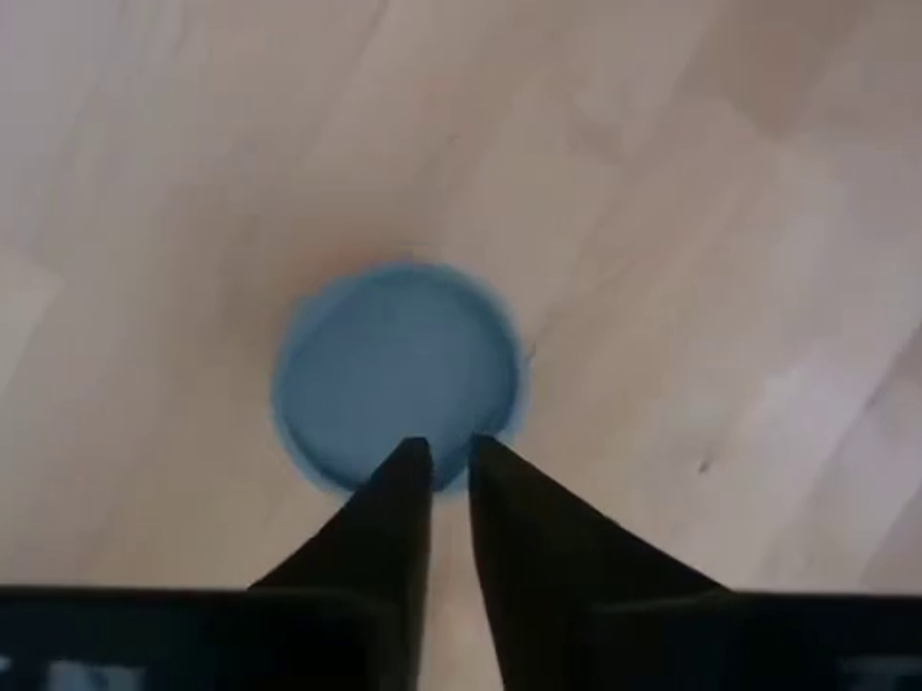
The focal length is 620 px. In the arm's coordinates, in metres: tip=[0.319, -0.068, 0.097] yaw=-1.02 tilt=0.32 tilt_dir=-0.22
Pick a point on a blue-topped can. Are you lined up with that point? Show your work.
Blue-topped can: at (402, 377)
Going straight down, the gripper lands at: (385, 404)
Error right in the picture ≈ 0.004 m
Error up in the picture ≈ 0.007 m
Picture right, in the arm's axes = (cos(yaw), sin(yaw)) = (cos(-1.02), sin(-1.02)) = (0.523, -0.852)
Picture up, in the arm's axes = (-sin(yaw), cos(yaw)) = (0.852, 0.523)
Move = error right × picture right + error up × picture up = 0.004 × (0.523, -0.852) + 0.007 × (0.852, 0.523) = (0.008, 0.000) m
Target = tip + move = (0.319, -0.068) + (0.008, 0.000) = (0.327, -0.068) m
Distance to move = √(0.008² + 0.000²) = 0.008 m
Lined up (within 0.02 m)? 0.008 < 0.02, so yes
